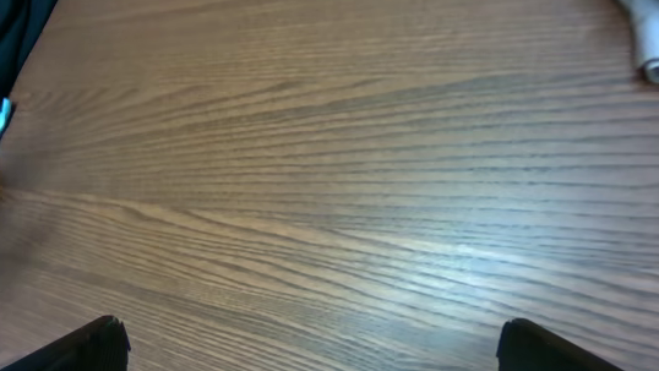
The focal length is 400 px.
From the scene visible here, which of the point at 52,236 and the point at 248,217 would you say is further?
the point at 52,236

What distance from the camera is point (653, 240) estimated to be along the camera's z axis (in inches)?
8.77

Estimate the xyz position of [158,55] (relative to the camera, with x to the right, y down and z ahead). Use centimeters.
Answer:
(-17.8, -13.5, 40.8)

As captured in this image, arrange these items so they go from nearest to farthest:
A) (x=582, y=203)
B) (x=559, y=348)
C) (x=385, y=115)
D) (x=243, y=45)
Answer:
(x=559, y=348)
(x=582, y=203)
(x=385, y=115)
(x=243, y=45)

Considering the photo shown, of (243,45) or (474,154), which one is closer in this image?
(474,154)

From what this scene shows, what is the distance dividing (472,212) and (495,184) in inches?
0.92

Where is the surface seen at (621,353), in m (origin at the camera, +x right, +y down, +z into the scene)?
(0.155, 0.089, 0.214)

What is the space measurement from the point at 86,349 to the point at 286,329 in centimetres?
21.9

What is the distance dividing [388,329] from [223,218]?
15.8cm

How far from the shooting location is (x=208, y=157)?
1.141 ft

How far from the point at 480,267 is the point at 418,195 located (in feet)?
0.200

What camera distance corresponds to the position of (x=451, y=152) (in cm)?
27.5

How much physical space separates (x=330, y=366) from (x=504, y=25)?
266mm

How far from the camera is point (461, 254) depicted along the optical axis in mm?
255

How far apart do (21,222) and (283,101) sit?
1.080ft

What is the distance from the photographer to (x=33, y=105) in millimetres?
466

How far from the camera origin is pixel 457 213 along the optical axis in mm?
262

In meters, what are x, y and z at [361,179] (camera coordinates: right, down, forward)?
(0.023, -0.004, 0.292)

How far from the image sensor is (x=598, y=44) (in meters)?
0.260

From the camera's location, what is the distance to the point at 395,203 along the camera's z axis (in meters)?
0.279

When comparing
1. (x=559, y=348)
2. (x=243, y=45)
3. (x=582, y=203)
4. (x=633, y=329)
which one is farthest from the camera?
(x=243, y=45)

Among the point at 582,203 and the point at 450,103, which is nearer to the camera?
the point at 582,203

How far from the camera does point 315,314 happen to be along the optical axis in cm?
27.7
